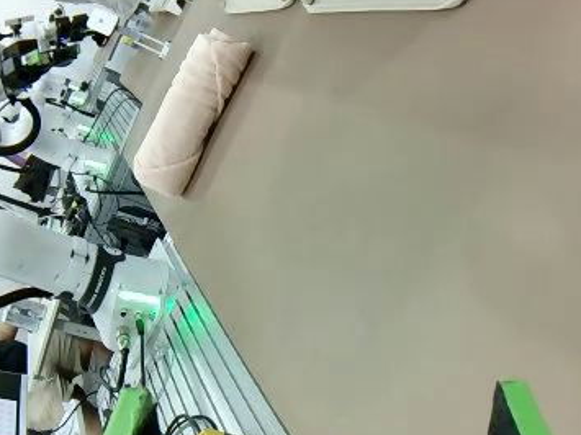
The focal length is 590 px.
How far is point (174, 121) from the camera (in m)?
0.701
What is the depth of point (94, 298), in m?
1.020
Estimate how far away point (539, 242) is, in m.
0.286
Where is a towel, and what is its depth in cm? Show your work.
Location: (167, 157)
Edge pixels: (152, 189), (227, 36)
Apparent span = sqrt((227 - 152)^2 + (189 - 36)^2) = 170 px
True span ≈ 21.3 cm
Distance from the camera = focal length * true span / apparent span = 590 * 21.3 / 170 = 73.9 cm
